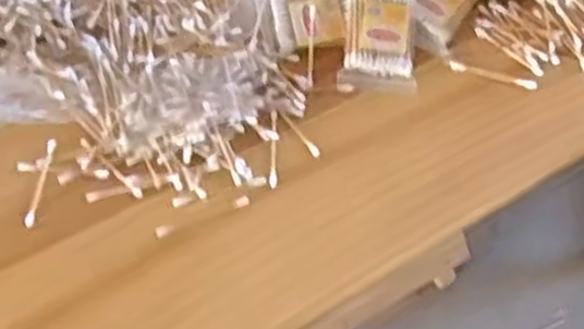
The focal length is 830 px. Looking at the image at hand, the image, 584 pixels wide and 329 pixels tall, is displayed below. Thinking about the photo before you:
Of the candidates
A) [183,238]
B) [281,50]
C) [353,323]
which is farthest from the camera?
[353,323]

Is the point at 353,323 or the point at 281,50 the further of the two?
the point at 353,323

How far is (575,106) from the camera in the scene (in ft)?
2.214

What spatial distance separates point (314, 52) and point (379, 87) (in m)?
0.065

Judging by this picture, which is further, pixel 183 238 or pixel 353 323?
pixel 353 323

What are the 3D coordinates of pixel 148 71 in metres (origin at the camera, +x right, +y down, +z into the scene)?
(-0.117, -0.077, 0.693)

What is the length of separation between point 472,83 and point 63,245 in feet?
1.153

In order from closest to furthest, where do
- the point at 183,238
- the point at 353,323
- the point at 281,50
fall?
the point at 183,238
the point at 281,50
the point at 353,323

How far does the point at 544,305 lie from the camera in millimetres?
1115

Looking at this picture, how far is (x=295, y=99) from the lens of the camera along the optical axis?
69.2 cm

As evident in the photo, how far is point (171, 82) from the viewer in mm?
687

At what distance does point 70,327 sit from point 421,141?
11.68 inches

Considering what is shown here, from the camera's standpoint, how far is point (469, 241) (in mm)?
1151

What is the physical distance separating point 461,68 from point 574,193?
52.3 centimetres

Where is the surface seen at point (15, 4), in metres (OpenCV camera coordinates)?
(-0.230, -0.135, 0.711)

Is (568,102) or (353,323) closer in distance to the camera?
(568,102)

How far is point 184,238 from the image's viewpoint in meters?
0.642

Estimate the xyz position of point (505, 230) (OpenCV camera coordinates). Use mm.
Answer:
(299, 93, 1146)

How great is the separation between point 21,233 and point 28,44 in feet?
0.535

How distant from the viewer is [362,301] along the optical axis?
43.33 inches

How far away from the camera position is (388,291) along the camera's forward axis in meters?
1.119

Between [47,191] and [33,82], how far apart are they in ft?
0.291

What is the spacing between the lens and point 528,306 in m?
1.117
